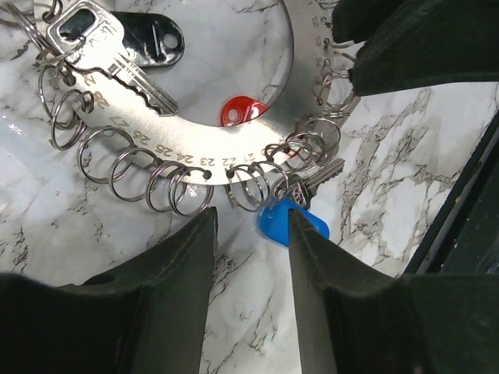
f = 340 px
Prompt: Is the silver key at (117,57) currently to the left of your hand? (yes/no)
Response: Yes

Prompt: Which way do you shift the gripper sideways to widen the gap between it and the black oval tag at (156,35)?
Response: Right

